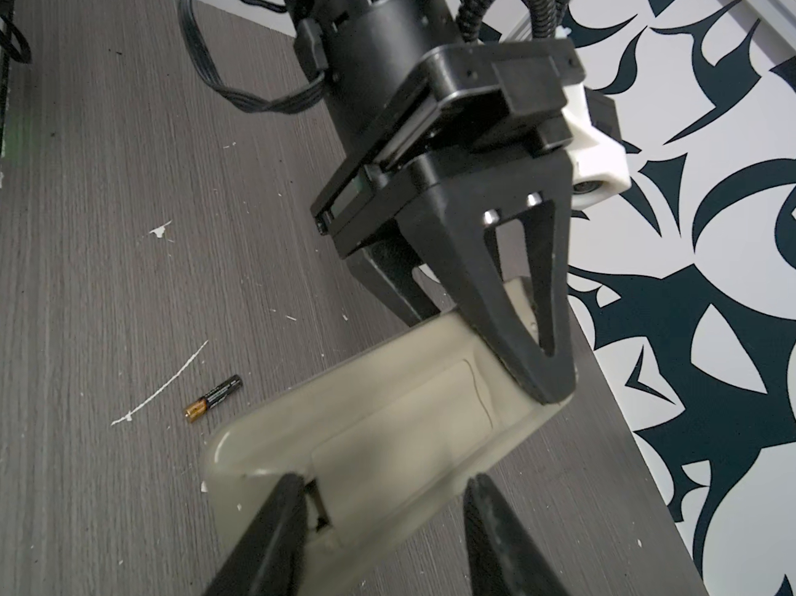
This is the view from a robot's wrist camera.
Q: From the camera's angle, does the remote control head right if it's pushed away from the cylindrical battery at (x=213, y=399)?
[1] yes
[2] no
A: 1
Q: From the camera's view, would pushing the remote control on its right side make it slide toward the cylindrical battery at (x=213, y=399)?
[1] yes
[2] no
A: 1
